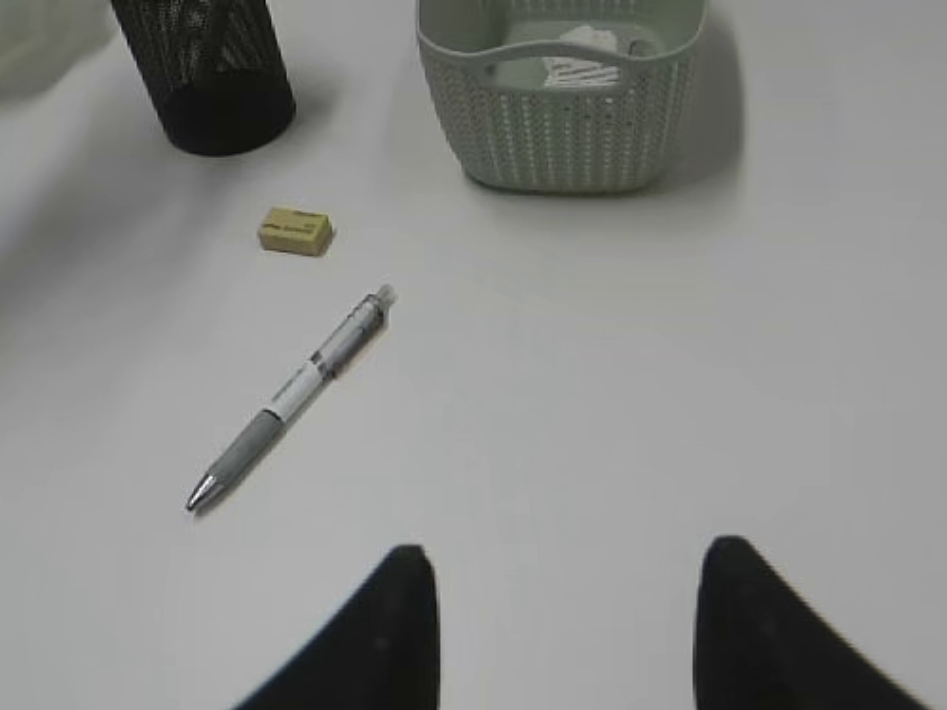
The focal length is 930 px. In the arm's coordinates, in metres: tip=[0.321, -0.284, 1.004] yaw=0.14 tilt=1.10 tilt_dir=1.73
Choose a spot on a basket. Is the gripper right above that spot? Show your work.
Basket: at (522, 133)
Going straight down, the gripper lands: below the image
Offset right in the image ≈ -0.024 m
Offset up in the image ≈ 0.359 m
Image right, in the arm's axes = (cos(yaw), sin(yaw)) = (cos(0.14), sin(0.14)) = (0.990, 0.140)
Image up, in the arm's axes = (-sin(yaw), cos(yaw)) = (-0.140, 0.990)
Move = offset right × image right + offset up × image up = -0.024 × (0.990, 0.140) + 0.359 × (-0.140, 0.990) = (-0.074, 0.352) m
Target = tip + move = (0.321, -0.284) + (-0.074, 0.352) = (0.247, 0.068) m
Length of the move = √((-0.074)² + 0.352²) = 0.360 m
Lined up (within 0.02 m)? 0.360 ≥ 0.02, so no
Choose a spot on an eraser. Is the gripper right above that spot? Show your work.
Eraser: at (285, 232)
Going straight down, the gripper lands: below the image
Offset right in the image ≈ -0.151 m
Offset up in the image ≈ 0.328 m
Image right, in the arm's axes = (cos(yaw), sin(yaw)) = (cos(0.14), sin(0.14)) = (0.990, 0.140)
Image up, in the arm's axes = (-sin(yaw), cos(yaw)) = (-0.140, 0.990)
Move = offset right × image right + offset up × image up = -0.151 × (0.990, 0.140) + 0.328 × (-0.140, 0.990) = (-0.195, 0.304) m
Target = tip + move = (0.321, -0.284) + (-0.195, 0.304) = (0.126, 0.020) m
Length of the move = √((-0.195)² + 0.304²) = 0.361 m
Lined up (within 0.02 m)? 0.361 ≥ 0.02, so no
